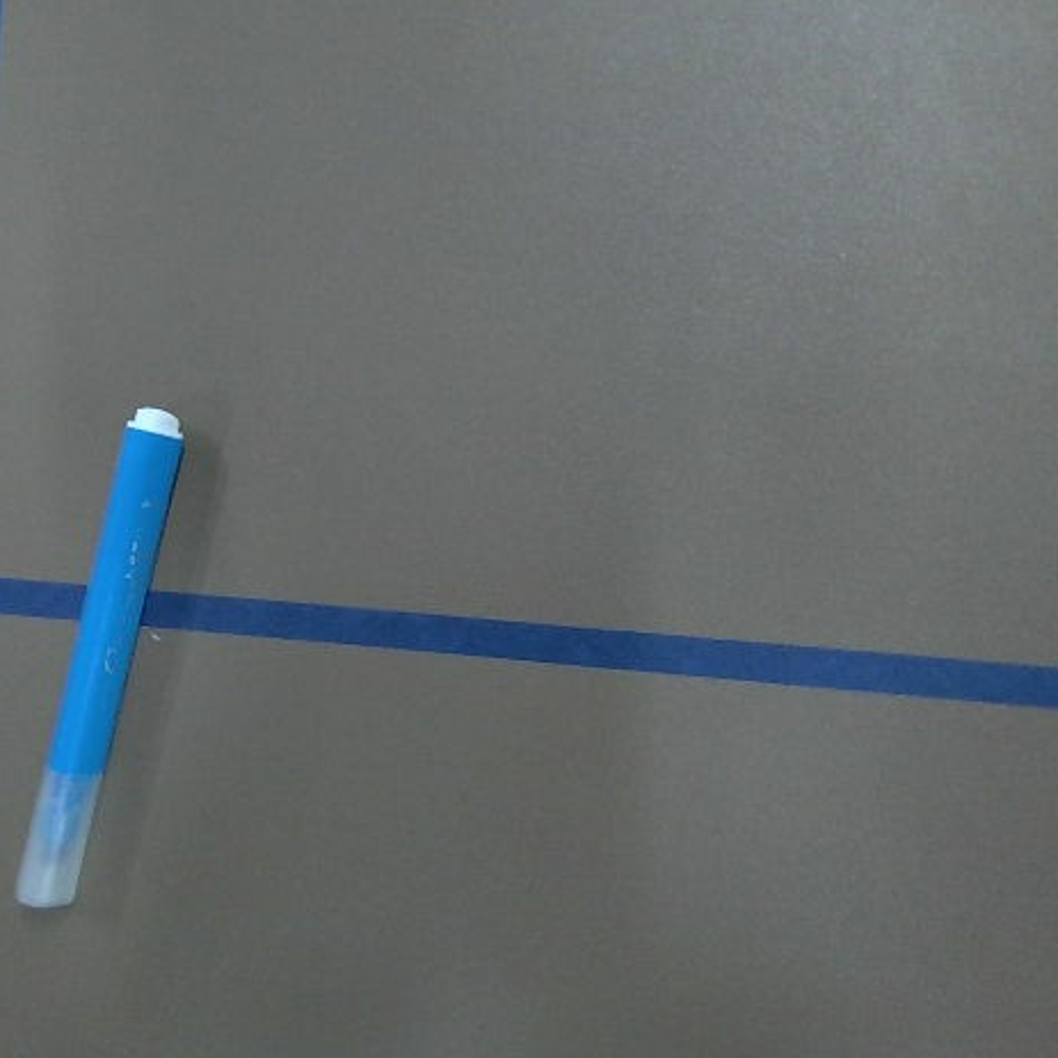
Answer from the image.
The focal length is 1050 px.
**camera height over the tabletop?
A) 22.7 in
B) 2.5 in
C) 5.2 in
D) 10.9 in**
D)

